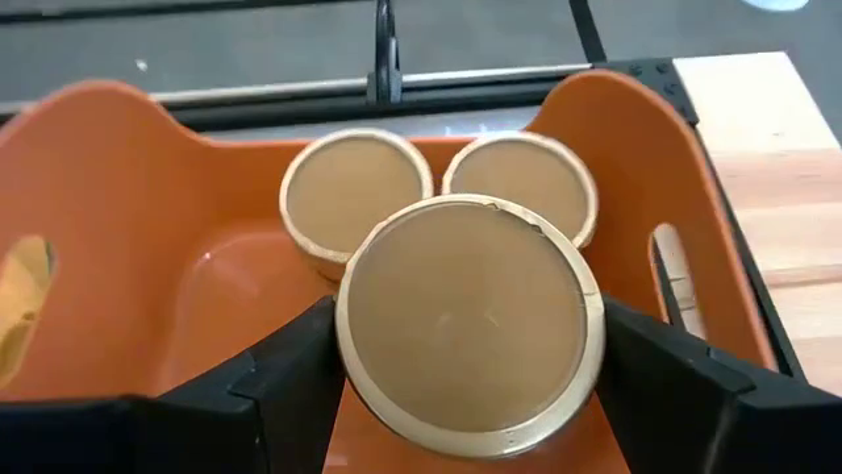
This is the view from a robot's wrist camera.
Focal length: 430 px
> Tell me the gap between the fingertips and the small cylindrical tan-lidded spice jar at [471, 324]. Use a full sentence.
The straight-line distance between the gripper tips and the small cylindrical tan-lidded spice jar at [471, 324] is 0.007 metres.
